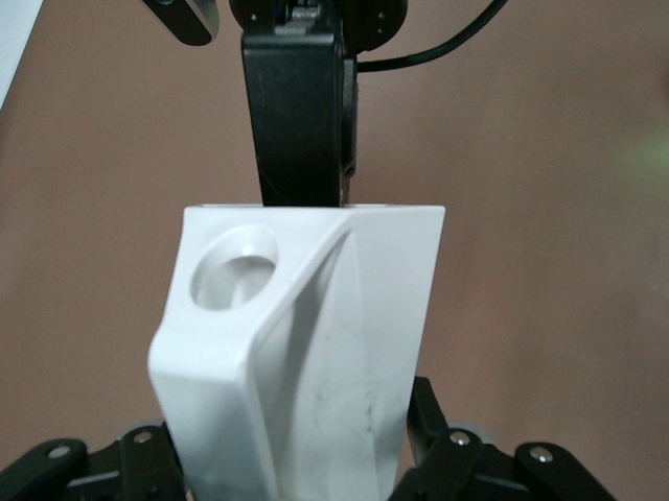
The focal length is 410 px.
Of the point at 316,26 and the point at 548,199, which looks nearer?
the point at 316,26

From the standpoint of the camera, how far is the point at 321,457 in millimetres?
129

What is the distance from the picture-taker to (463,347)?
553 millimetres

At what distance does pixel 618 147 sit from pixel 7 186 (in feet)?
2.858

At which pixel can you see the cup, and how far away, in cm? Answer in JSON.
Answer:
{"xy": [304, 344], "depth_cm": 11.4}

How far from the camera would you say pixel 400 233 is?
5.07 inches

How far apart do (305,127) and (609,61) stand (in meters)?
0.629

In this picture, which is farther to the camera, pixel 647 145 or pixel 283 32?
pixel 647 145

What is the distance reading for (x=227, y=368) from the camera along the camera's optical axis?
0.086 meters

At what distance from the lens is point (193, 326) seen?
0.092 metres

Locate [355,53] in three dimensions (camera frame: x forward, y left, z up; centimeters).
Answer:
(18.0, -0.8, 9.0)

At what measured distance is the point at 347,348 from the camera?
123mm

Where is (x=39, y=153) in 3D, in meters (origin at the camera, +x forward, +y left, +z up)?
(0.577, 0.429, 0.146)

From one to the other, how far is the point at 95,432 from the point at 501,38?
79.7 cm

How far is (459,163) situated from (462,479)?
0.530m

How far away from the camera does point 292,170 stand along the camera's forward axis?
0.534ft

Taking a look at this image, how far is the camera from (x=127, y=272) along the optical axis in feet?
1.851

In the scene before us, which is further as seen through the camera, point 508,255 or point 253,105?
point 508,255
